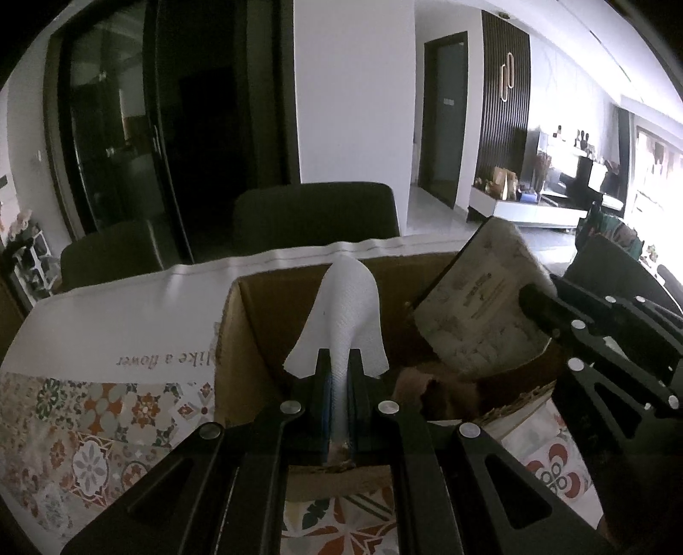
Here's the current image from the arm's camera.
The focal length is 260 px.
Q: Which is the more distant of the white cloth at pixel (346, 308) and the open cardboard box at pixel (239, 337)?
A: open cardboard box
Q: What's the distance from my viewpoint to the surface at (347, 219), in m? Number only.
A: 0.552
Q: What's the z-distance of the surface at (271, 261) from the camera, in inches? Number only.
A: 19.6
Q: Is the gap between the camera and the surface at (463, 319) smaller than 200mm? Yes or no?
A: Yes.
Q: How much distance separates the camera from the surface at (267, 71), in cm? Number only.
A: 94.5
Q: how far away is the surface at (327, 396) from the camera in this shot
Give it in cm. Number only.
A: 8.6
